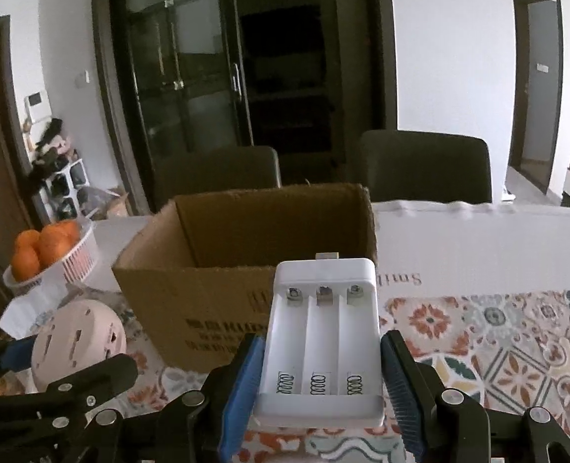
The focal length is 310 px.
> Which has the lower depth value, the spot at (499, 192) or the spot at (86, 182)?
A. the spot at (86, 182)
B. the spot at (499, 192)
B.
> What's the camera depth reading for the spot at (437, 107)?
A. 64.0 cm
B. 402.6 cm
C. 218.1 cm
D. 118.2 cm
D.
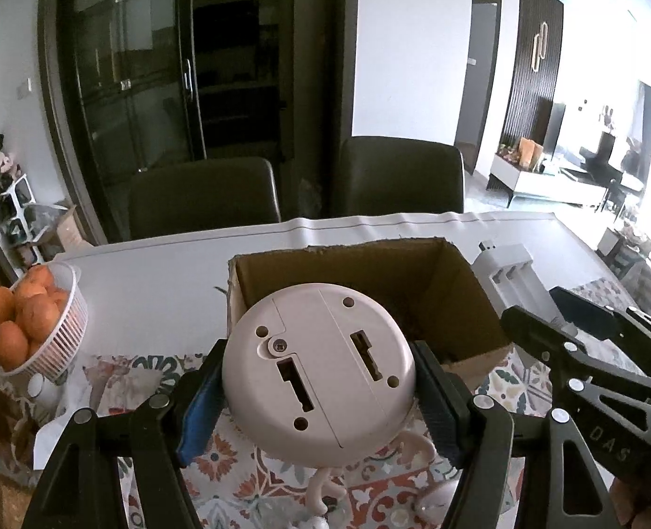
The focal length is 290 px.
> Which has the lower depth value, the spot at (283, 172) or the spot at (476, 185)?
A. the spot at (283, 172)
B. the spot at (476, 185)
A.
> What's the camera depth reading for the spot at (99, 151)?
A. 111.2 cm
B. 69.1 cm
A.
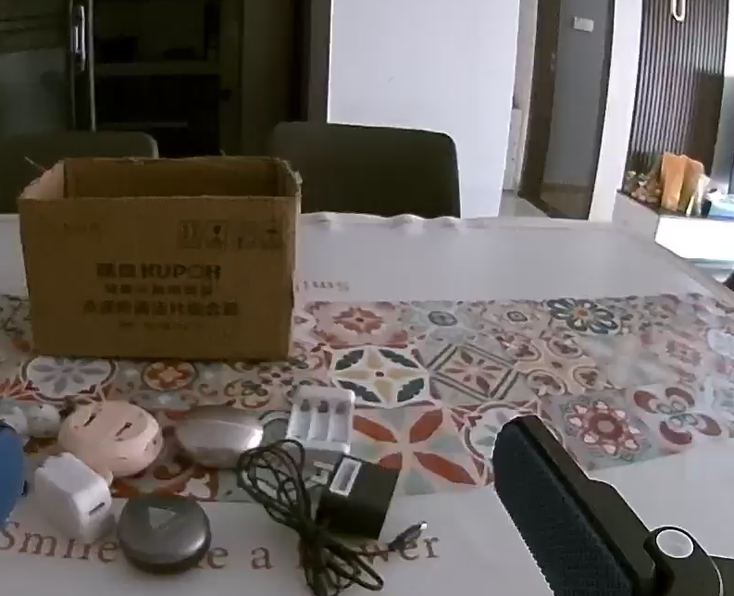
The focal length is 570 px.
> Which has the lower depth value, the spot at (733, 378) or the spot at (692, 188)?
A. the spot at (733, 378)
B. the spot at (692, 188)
A.
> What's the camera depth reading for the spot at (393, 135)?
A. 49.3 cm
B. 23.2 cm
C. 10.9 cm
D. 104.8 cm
D.
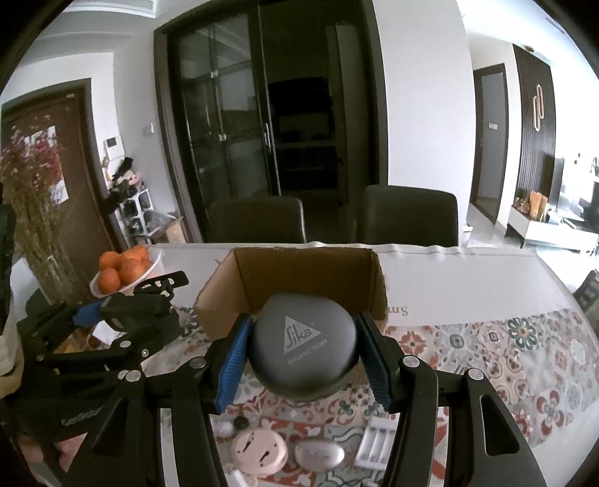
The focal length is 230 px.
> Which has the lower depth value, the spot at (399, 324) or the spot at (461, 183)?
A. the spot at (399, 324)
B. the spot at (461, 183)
A.
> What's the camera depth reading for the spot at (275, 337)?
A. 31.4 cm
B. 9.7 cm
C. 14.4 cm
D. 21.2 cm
B.
